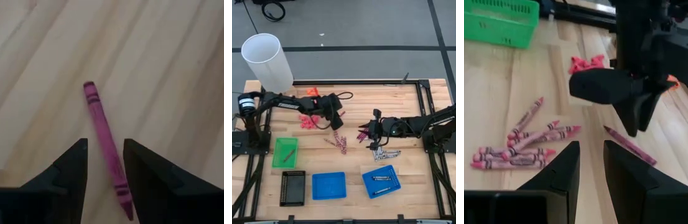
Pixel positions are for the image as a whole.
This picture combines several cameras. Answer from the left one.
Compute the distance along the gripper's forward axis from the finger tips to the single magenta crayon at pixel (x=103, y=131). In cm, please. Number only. 2.1
